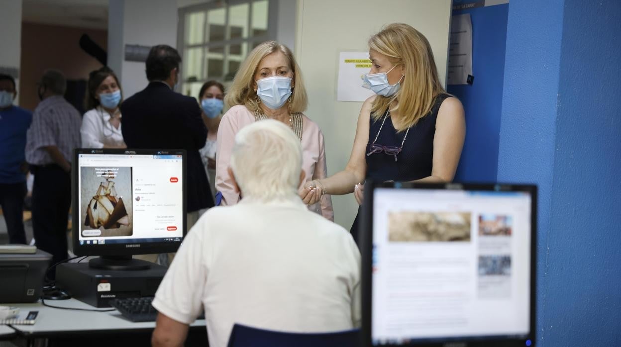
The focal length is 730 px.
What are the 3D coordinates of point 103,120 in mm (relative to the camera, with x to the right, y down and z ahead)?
(-1476, -378, 5191)

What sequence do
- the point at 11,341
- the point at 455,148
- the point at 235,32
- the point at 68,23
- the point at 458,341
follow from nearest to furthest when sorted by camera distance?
1. the point at 458,341
2. the point at 11,341
3. the point at 455,148
4. the point at 235,32
5. the point at 68,23

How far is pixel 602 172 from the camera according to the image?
2371 mm

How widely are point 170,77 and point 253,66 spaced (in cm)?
115

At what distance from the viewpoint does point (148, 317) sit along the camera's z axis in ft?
7.55

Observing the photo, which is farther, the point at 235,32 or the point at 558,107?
the point at 235,32

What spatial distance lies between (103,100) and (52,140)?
0.45 m

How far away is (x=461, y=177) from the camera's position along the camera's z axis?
3.71 metres

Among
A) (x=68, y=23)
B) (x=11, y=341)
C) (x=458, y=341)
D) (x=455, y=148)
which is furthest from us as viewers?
(x=68, y=23)

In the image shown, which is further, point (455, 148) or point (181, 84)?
point (181, 84)

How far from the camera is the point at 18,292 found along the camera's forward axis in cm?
247

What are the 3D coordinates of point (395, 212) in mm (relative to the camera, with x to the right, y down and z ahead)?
(174, 80, 1495)

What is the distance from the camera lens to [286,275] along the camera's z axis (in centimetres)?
167

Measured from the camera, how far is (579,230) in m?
2.35

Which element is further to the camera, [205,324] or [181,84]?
[181,84]

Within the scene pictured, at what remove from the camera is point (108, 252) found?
106 inches

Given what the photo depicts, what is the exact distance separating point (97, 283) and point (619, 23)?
195 centimetres

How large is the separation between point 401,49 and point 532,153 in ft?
2.49

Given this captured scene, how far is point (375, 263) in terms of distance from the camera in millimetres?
1478

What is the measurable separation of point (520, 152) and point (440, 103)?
52cm

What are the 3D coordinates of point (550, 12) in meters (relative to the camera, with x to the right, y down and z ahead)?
(0.77, -0.51, 2.32)

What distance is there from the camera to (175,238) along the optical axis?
2.76 meters

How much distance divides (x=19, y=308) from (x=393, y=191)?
1.49 meters
